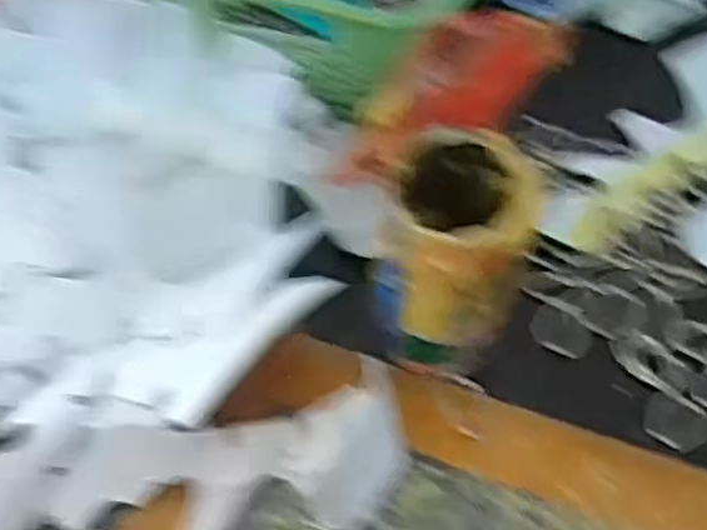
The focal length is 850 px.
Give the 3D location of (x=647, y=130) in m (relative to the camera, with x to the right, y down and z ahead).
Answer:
(0.187, -0.086, 0.546)

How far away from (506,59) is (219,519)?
0.24 m

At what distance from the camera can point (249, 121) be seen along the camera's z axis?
1.579ft

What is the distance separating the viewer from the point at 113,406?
1.341 feet

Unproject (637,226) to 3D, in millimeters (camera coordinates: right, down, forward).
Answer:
(165, -22, 501)

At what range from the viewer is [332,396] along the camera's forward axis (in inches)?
16.67

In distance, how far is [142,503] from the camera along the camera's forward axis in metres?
0.40

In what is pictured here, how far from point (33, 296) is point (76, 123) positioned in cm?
10.9

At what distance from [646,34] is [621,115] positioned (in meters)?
0.10

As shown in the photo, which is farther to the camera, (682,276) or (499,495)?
(682,276)

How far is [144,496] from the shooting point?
40.0 cm

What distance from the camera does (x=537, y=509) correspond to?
40.7 centimetres

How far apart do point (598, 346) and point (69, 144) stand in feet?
1.05

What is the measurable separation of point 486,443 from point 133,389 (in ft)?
0.58

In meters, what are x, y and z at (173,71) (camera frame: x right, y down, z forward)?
(-0.102, -0.110, 0.479)

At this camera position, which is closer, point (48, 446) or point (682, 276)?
point (48, 446)

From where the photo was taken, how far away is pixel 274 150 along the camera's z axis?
48.2cm

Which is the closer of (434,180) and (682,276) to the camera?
(434,180)

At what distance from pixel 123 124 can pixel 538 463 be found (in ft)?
0.97

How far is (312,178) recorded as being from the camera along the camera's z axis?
0.48m

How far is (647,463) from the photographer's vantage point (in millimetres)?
431
